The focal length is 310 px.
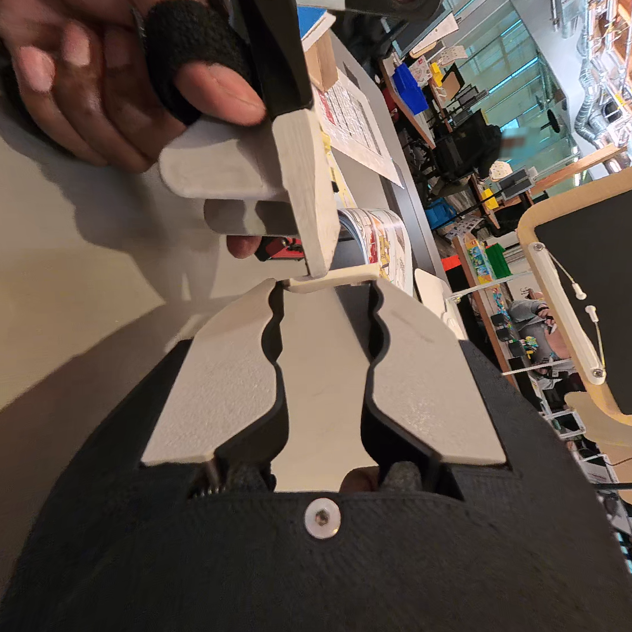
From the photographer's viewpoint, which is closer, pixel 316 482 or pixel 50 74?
pixel 50 74

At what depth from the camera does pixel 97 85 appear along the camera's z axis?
12.4 centimetres

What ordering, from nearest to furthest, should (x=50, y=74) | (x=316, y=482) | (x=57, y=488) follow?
(x=57, y=488), (x=50, y=74), (x=316, y=482)

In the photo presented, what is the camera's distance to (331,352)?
0.873 feet

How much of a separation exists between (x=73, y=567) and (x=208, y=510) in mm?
21

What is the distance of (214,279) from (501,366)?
5.282ft

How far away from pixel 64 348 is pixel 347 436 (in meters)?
0.189

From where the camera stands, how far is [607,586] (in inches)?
1.81

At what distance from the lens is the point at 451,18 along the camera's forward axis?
2.344 meters

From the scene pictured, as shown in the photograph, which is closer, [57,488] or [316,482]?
[57,488]

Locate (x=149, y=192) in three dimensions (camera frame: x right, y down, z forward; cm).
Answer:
(-9.9, -7.4, 18.9)

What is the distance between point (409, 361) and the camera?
0.085m

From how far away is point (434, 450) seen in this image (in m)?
0.064

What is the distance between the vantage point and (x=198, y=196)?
0.112 metres

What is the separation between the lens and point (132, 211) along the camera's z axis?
17.8 cm

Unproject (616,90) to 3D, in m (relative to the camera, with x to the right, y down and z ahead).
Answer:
(4.701, -3.529, 4.504)

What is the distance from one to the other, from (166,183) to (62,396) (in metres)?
0.095

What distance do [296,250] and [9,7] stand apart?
0.175 m

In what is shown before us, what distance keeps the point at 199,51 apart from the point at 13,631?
0.133 m

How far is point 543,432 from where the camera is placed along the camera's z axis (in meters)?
0.066

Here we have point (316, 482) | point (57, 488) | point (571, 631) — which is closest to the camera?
point (571, 631)

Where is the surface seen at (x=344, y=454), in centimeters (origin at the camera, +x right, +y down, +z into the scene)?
(2.2, 10.3, 23.7)
